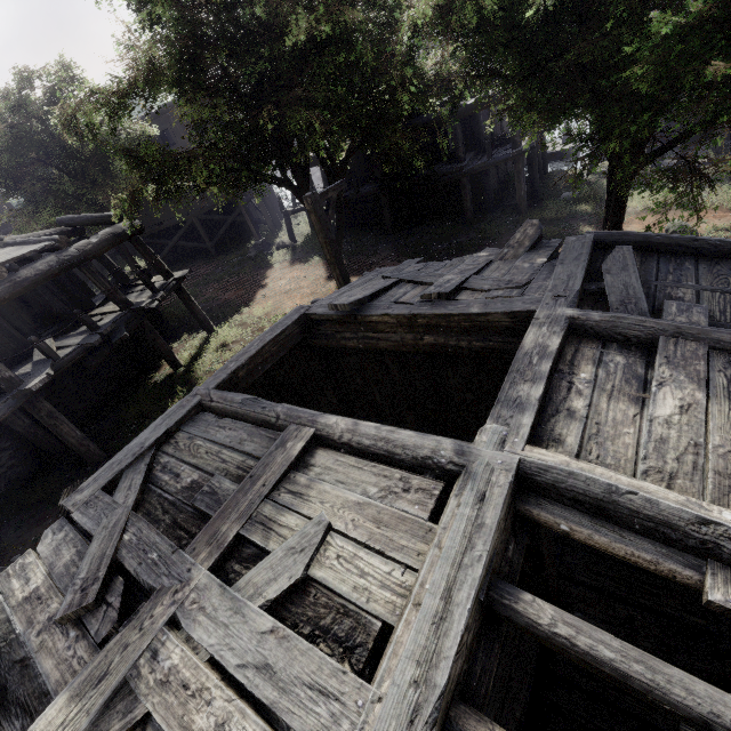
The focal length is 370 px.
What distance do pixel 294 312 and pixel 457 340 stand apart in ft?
11.1

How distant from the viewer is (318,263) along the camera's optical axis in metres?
19.8

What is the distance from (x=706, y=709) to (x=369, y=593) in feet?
6.47

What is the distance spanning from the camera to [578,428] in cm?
333

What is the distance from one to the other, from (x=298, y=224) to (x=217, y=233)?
5.90 m

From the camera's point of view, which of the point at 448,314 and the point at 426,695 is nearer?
the point at 426,695

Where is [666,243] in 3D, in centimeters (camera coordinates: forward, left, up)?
(518, -427, 173)

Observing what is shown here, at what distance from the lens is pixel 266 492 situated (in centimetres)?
366

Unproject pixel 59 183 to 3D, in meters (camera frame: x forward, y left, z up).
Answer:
(19.52, 16.31, 9.73)

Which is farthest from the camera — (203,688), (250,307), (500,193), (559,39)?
(500,193)

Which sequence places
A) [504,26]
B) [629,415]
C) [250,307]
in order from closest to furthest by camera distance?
[629,415] < [504,26] < [250,307]

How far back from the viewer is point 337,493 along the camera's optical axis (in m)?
3.49

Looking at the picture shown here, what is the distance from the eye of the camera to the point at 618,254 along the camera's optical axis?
194 inches

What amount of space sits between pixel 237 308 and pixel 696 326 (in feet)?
55.8

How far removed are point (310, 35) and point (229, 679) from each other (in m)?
12.6

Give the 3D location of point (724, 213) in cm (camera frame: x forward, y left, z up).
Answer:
(1237, -1215, 516)

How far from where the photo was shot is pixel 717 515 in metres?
2.51

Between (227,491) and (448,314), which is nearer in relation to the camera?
(227,491)

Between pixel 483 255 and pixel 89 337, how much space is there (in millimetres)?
11403

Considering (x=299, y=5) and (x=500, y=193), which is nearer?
(x=299, y=5)

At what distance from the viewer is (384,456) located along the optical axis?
12.0 feet

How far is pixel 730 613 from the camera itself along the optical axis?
2.31m

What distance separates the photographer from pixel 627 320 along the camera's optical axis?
4.02 metres
